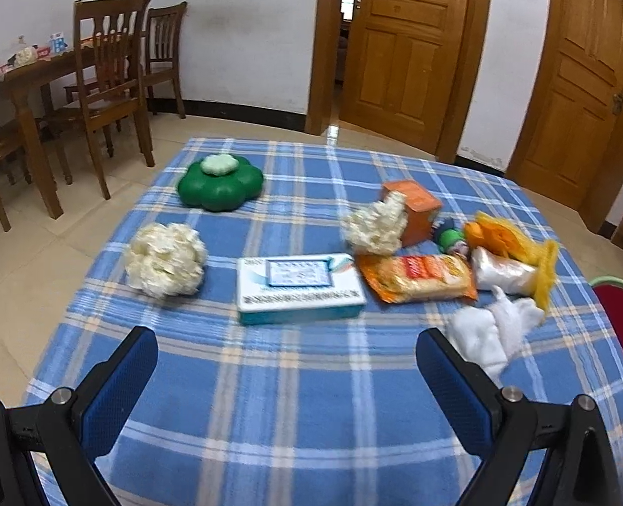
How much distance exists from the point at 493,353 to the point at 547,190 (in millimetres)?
2331

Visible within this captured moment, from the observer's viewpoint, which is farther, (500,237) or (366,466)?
(500,237)

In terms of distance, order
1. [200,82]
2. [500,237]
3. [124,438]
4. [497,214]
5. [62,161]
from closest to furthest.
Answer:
[124,438] < [500,237] < [497,214] < [62,161] < [200,82]

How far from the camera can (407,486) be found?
0.445ft

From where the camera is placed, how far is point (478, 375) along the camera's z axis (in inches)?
3.02

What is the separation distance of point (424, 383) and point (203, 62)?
230.0cm

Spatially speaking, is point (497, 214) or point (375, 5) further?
point (375, 5)

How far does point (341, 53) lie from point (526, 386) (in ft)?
7.914

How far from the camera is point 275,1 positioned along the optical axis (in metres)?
1.399

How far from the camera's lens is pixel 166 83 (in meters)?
1.934

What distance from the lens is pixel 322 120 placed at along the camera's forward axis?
1.916m

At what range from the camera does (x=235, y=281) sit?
241mm

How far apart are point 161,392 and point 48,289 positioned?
1.077 meters

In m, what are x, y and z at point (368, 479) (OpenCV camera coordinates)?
(0.035, 0.130, 0.140)

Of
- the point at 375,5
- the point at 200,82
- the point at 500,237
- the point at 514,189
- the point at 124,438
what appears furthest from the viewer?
the point at 200,82

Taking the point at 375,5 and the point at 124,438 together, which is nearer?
the point at 124,438

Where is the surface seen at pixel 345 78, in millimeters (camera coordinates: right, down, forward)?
(271, -1272, 1995)

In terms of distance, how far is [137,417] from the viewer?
0.485 ft

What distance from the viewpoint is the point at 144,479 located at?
120mm

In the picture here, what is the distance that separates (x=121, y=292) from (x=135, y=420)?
0.110 metres

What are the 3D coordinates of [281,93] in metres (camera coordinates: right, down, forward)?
(-0.182, -1.044, 1.824)

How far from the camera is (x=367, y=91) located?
195.9 centimetres

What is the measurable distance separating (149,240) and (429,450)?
0.786 feet
